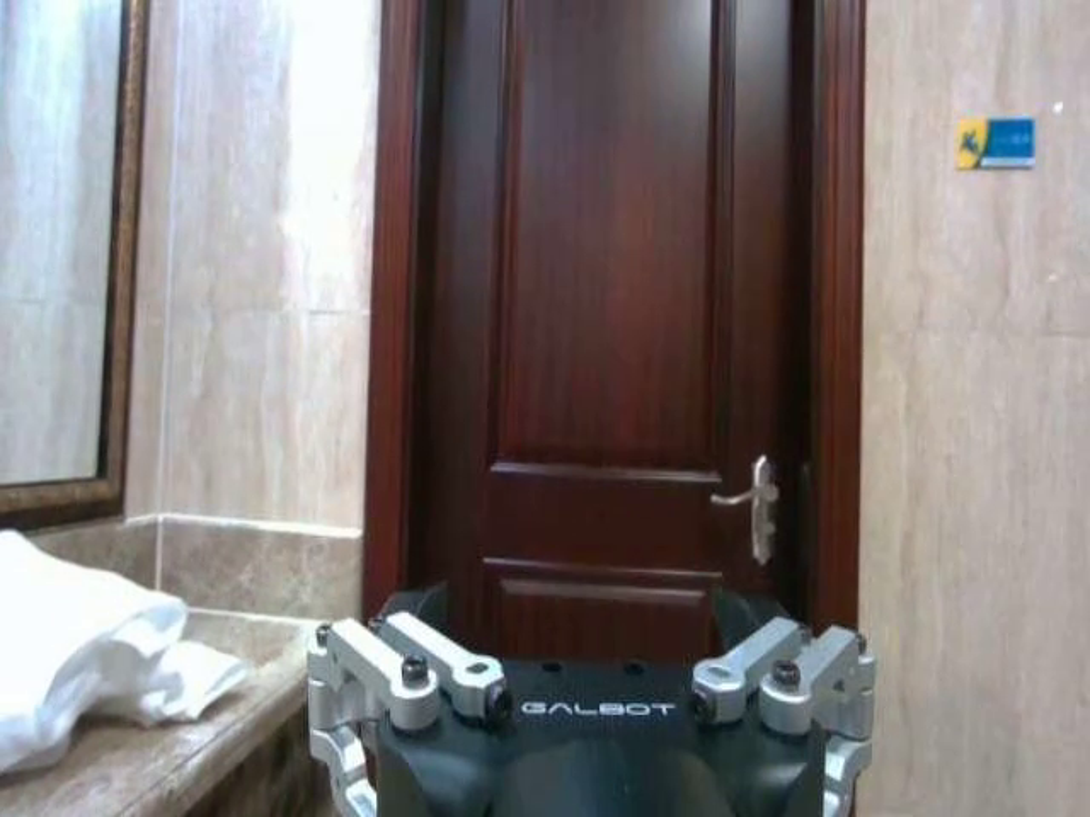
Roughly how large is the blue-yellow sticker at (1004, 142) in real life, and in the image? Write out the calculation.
Actual size ~ 11.3 cm
Edge pixels: (959, 144), (1033, 142)
Size in the image = sqrt((1033 - 959)**2 + (144 - 142)**2) = 74 px
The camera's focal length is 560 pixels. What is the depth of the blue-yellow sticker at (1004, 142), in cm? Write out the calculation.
Distance = focal length * actual size / size in the image = 560 * 11.3 / 74 = 85.5 cm
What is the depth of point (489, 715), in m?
0.123
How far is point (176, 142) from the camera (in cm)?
96.2
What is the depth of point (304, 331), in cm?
94.0
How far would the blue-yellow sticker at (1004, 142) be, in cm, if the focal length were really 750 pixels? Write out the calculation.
Distance = focal length * actual size / size in the image = 750 * 11.3 / 74 = 114.5 cm
